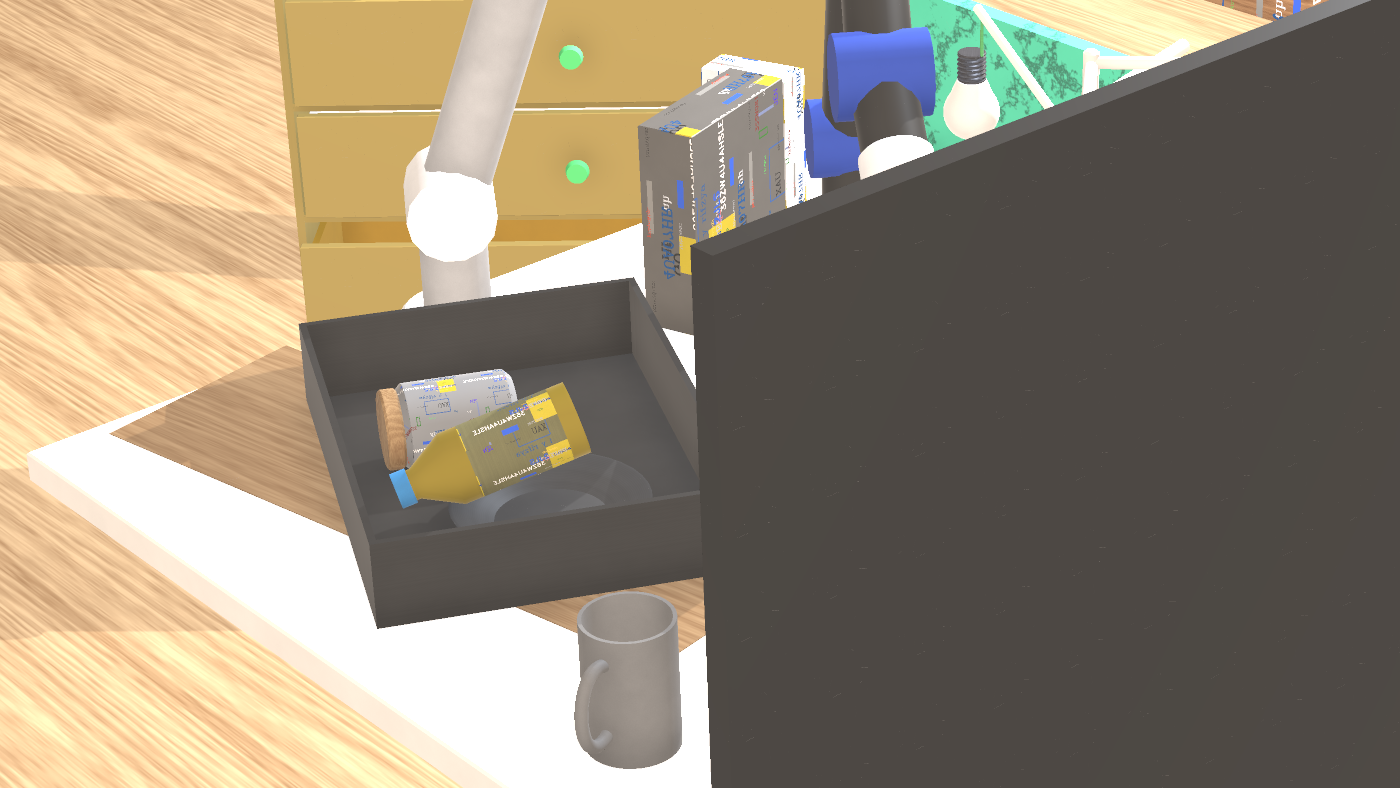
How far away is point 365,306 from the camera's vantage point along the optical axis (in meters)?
3.65

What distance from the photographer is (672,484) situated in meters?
2.60

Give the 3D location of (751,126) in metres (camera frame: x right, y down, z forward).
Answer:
(0.047, -0.243, 2.844)

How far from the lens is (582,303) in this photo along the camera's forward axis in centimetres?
278.3

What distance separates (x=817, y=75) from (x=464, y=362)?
89.9 centimetres

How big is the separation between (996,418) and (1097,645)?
0.24 metres

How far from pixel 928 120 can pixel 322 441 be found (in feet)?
2.74

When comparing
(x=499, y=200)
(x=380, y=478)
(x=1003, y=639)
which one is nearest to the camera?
(x=1003, y=639)

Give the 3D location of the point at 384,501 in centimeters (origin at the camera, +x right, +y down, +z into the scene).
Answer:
(-26.1, 8.9, 259.1)

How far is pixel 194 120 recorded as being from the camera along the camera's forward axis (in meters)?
5.07

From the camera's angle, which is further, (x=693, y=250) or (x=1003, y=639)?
(x=1003, y=639)

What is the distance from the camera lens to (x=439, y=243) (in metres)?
2.77

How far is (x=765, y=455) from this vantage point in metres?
1.89

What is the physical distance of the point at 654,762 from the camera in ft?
7.35

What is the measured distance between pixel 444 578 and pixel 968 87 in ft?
2.21

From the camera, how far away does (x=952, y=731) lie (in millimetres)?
2102

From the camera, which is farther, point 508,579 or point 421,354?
point 421,354
